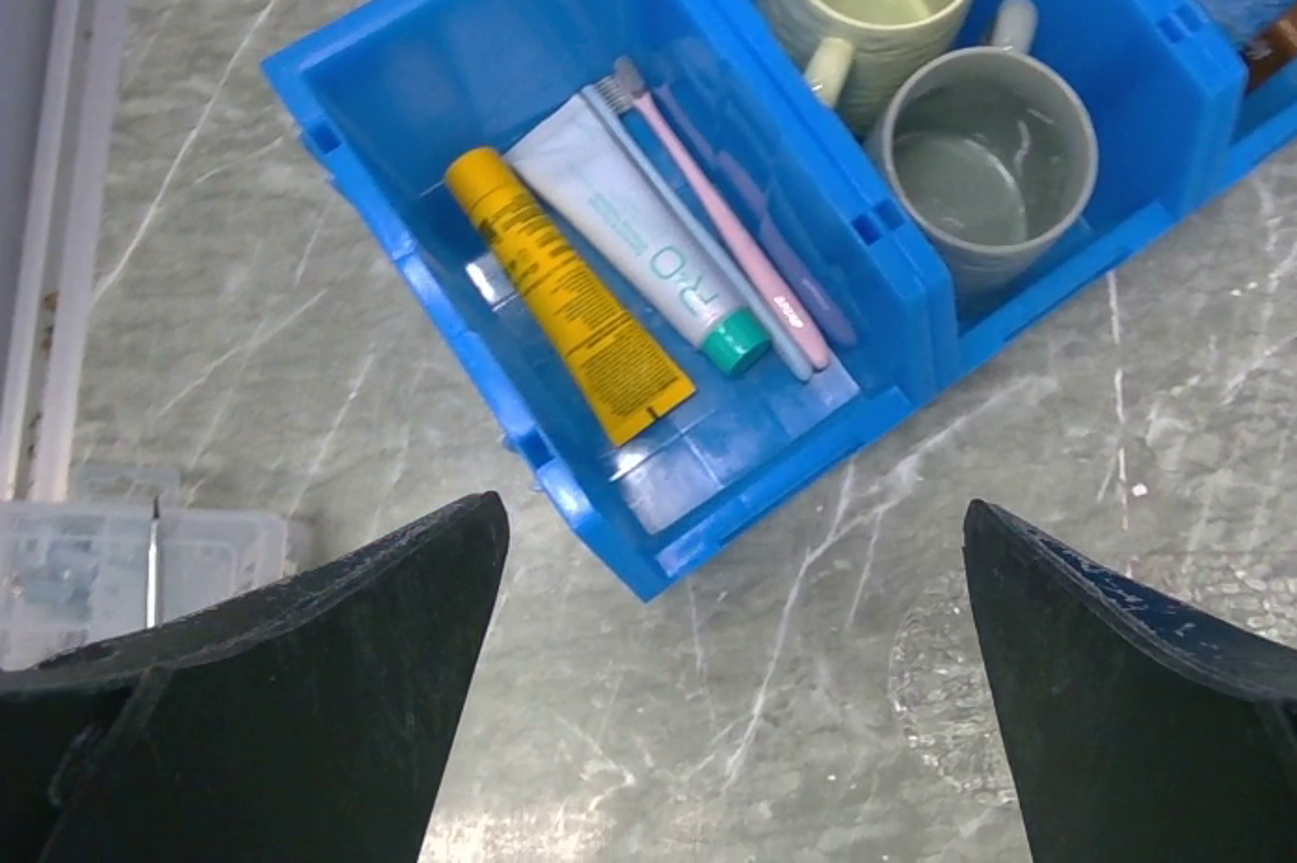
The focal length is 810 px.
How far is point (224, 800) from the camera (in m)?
0.07
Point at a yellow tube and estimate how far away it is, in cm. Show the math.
Position in the image: (631, 380)
Edge pixels: (463, 155), (657, 419)
Size in the image = sqrt((657 - 463)^2 + (419 - 155)^2) = 328 px
True size: about 15.0 cm
Distance from the camera = focal length * true size / size in the image = 810 * 15.0 / 328 = 37.0 cm
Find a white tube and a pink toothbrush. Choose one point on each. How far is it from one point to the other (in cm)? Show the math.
White tube: at (572, 164), depth: about 38.7 cm
Pink toothbrush: at (741, 244), depth: about 38.9 cm
Offset across the image: about 9.0 cm
Depth offset = 38.9 - 38.7 = 0.2 cm
Distance = sqrt(offset across the image^2 + depth offset^2) = sqrt(9.0^2 + 0.2^2) = 9.0 cm
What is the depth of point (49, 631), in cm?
31.9
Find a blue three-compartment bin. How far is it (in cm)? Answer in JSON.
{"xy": [428, 77], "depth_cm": 32.3}
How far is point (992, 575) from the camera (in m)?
0.13
